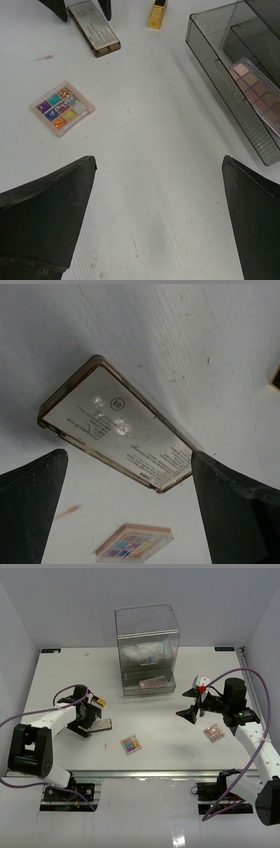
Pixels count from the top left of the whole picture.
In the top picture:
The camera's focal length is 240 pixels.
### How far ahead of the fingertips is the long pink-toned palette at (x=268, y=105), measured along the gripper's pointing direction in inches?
Approx. 6.9 in

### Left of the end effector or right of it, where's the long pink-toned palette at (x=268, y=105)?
Right

